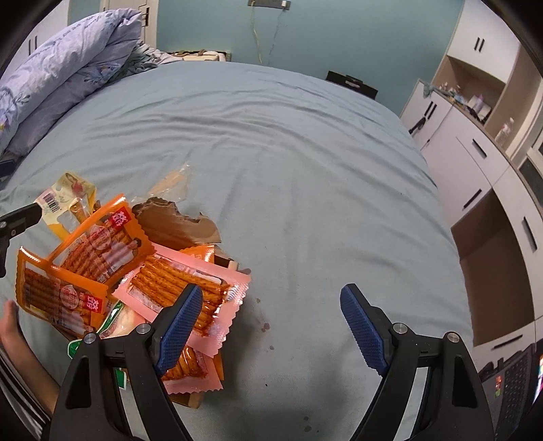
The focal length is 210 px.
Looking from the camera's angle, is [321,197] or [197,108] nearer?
[321,197]

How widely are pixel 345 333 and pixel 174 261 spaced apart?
0.614 feet

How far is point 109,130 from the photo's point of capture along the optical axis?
0.322 m

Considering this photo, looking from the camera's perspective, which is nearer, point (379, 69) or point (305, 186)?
point (305, 186)

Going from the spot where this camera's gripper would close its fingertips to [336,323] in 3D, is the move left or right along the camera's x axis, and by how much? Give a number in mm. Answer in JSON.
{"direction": "right", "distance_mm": 69}

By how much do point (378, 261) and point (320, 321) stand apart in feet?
0.411

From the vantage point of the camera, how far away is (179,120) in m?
0.369

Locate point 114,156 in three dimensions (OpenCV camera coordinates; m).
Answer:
(-0.280, -0.133, 0.282)

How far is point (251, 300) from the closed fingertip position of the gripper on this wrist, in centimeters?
8.7

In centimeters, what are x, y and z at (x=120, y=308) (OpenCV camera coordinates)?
(-12.6, 6.5, 13.4)

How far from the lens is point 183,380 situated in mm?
109

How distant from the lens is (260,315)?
0.651ft

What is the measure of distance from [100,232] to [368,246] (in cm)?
31.3

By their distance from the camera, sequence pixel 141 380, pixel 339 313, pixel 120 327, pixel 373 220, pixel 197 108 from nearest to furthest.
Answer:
pixel 141 380 → pixel 120 327 → pixel 339 313 → pixel 373 220 → pixel 197 108

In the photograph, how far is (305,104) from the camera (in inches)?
20.23

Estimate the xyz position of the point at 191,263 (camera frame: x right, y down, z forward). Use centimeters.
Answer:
(-6.6, 2.7, 16.3)

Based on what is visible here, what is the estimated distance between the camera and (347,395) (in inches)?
6.32

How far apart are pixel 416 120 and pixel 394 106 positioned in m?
0.317

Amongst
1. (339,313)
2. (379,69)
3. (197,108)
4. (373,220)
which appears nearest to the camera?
(339,313)

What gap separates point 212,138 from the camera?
347mm

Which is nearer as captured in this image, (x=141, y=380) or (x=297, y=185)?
(x=141, y=380)

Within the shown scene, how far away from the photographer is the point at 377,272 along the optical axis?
253 millimetres

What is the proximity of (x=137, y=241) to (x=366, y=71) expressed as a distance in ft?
6.433

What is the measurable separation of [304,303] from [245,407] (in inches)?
4.97

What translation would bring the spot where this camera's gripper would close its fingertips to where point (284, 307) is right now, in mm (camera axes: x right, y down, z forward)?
(12, 42, 79)

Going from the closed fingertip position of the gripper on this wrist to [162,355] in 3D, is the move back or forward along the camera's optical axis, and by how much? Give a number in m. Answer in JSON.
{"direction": "back", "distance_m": 0.069}

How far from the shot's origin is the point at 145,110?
0.382 metres
